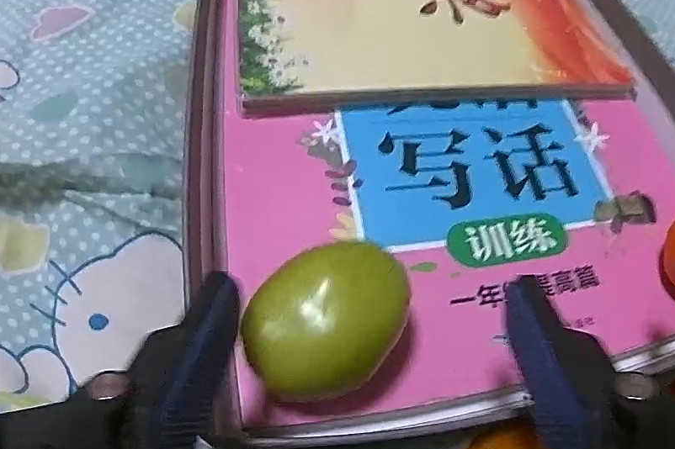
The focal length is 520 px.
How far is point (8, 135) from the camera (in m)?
0.161
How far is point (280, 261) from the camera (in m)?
0.170
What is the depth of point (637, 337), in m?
0.170
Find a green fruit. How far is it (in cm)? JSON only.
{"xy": [320, 327], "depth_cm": 12.2}
